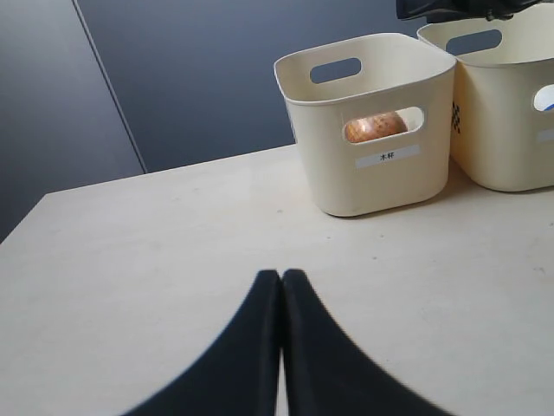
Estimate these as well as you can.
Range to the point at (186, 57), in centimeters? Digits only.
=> 102.3
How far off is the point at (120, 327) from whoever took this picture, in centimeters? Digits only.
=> 42.6
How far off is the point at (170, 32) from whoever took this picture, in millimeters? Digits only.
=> 998
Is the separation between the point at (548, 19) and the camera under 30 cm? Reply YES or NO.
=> NO
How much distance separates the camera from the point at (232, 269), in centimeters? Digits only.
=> 46.8
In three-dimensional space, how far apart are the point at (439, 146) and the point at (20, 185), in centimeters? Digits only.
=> 103.4
